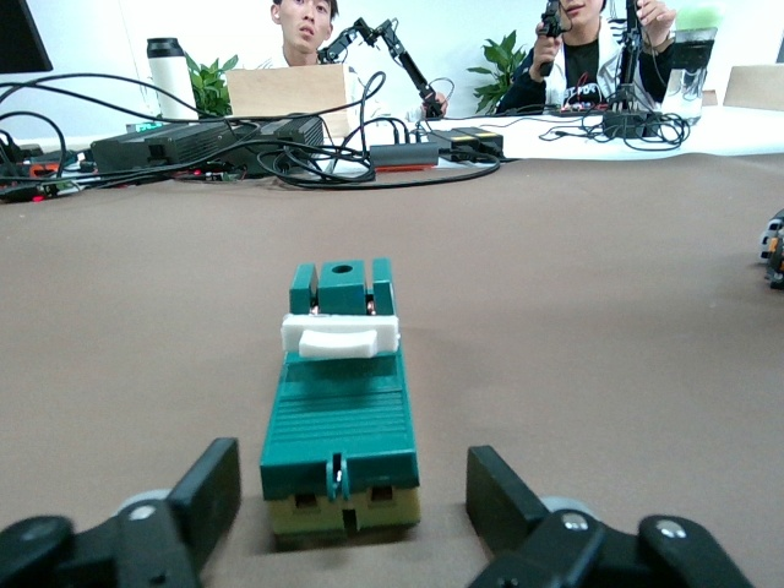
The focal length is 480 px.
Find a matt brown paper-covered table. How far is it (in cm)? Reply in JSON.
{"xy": [588, 319], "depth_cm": 24.4}
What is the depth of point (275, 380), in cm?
21.0
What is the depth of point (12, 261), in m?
0.38
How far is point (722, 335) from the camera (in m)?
0.22
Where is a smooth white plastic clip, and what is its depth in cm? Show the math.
Position in the image: (339, 335)
Edge pixels: (282, 335), (398, 337)
Size in the image = sqrt((398 - 282)^2 + (337 - 335)^2) = 116 px
Actual size ≈ 3.8 cm
Distance from the camera = focal length * actual size / size in the image = 480 * 3.8 / 116 = 15.7 cm
